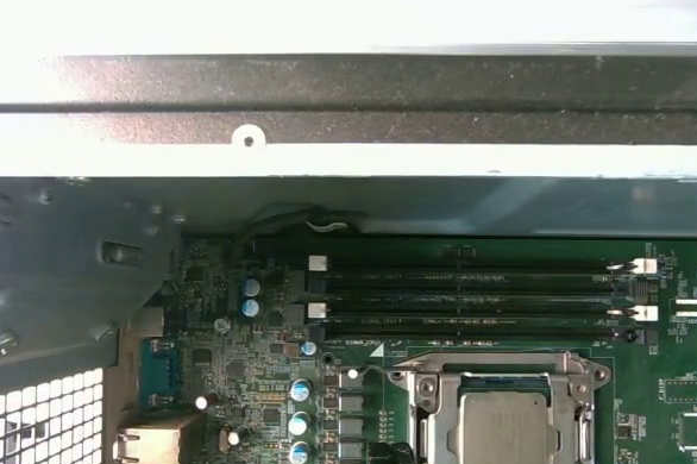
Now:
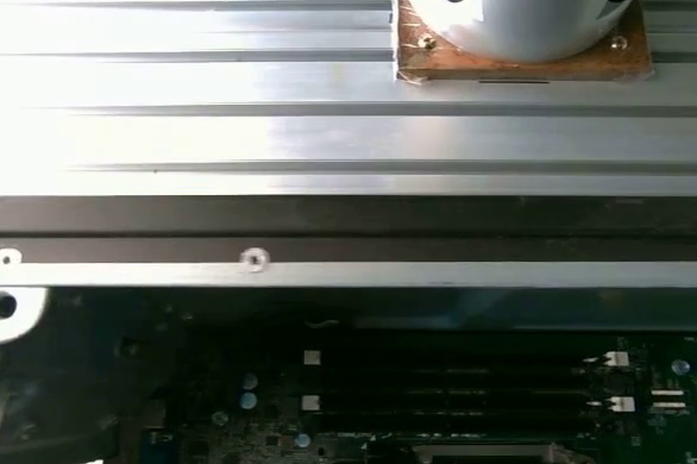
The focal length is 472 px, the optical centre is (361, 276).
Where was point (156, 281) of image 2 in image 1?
[124, 169]
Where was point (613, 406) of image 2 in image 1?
[635, 315]
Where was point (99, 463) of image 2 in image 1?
[98, 372]
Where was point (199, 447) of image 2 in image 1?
[202, 355]
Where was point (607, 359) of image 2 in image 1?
[633, 267]
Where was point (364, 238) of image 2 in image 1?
[387, 113]
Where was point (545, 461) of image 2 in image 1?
[558, 369]
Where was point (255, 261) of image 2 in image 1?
[248, 143]
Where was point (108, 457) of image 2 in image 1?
[108, 366]
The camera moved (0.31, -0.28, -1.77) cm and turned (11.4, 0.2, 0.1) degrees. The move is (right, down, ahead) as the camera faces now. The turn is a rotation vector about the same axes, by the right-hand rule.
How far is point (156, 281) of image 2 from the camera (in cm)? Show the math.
Match in image 1: (124, 169)
Lens distortion: small
Without the rotation = (124, 169) rotated by (-11.4, -0.2, -0.1) degrees = (128, 265)
Shift in x = 128 - 156 = -28 px
Pixels from centre = 128 - 361 = -233 px
Depth = (focal length * move right - pixels from centre * move ahead) / shift = (472 * 0.31 - (-233) * (-1.77)) / (-28) = (146.32 - 412.41) / (-28) = -266.09 / (-28) = 9.5 cm
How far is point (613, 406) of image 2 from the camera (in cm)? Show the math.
Match in image 1: (635, 315)
Lens distortion: small
Without the rotation = (635, 315) rotated by (-11.4, -0.2, -0.1) degrees = (643, 412)
Shift in x = 643 - 613 = 30 px
Pixels from centre = 643 - 361 = 282 px
Depth = (focal length * move right - pixels from centre * move ahead) / shift = (472 * 0.31 - 282 * (-1.77)) / 30 = (146.32 - (-499.14)) / 30 = 645.46 / 30 = 21.5 cm
